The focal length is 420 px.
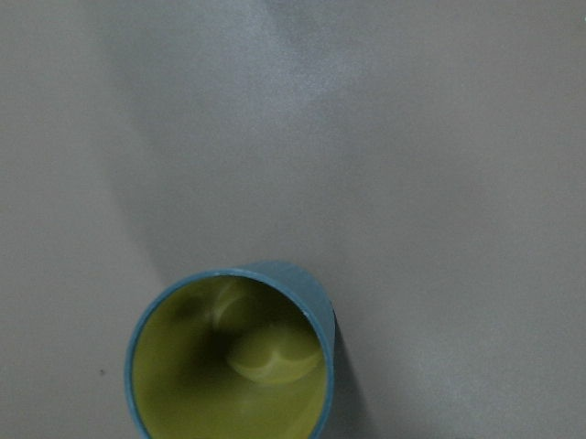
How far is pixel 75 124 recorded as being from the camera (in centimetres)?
28.0

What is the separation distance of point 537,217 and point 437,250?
5.8 cm

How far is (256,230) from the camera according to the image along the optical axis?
0.856 feet

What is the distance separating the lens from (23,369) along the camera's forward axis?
0.28m

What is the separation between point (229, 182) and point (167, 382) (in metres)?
0.12

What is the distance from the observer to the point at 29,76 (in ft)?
0.94

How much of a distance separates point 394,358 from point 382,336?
14 mm

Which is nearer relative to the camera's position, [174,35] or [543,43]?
[543,43]

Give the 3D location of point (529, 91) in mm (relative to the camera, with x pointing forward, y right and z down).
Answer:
(241, 134, -72)

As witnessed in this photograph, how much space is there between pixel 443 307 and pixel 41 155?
0.28m

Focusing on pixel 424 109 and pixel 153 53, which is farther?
pixel 153 53

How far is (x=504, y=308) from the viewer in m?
0.24

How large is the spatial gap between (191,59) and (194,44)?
0.033 feet

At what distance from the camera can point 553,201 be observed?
0.24 m

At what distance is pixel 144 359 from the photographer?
0.577 ft

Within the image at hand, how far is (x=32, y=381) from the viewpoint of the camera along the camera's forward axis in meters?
0.28

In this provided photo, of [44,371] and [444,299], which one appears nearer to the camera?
[444,299]

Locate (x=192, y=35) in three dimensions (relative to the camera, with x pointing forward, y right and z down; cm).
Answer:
(27.0, -6.5, -11.7)

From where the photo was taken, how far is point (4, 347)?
11.15 inches

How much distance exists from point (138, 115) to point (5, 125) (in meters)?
0.10

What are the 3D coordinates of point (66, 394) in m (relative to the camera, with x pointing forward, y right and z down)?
(0.276, -0.149, 0.116)
